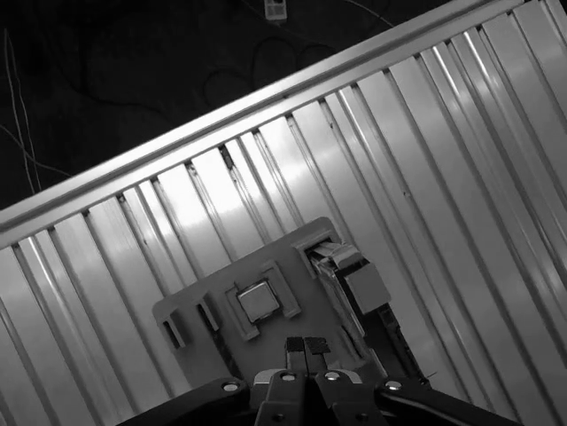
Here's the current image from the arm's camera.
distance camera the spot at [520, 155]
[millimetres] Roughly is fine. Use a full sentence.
The estimated depth of the spot at [520, 155] from the camera is 388 mm.
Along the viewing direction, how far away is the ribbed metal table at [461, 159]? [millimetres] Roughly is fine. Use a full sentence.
The ribbed metal table at [461, 159] lies at roughly 386 mm from the camera.
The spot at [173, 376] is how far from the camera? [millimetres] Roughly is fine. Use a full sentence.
From the look of it, the spot at [173, 376] is 366 mm from the camera.
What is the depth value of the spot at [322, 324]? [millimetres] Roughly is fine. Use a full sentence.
The distance between the lens and the spot at [322, 324] is 364 mm.
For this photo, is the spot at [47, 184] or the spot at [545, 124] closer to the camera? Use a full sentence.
Comparing the spot at [47, 184] with the spot at [545, 124], the nearer to the camera is the spot at [545, 124].
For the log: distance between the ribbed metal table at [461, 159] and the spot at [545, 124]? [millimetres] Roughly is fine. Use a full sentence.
The vector from the ribbed metal table at [461, 159] to the spot at [545, 124] has a length of 106 mm.
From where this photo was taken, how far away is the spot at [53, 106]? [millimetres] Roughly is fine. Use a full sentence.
In this image, the depth of the spot at [53, 106] is roughly 1187 mm.
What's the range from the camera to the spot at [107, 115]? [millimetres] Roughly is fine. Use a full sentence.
The estimated depth of the spot at [107, 115] from the camera is 1191 mm.
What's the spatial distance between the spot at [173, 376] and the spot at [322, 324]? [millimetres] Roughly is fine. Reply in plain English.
Straight-line distance, the spot at [173, 376] to the spot at [322, 324]: 165 mm.
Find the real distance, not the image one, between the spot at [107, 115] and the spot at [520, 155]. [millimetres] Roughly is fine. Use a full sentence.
The spot at [520, 155] lies at a distance from the spot at [107, 115] of about 1211 mm.
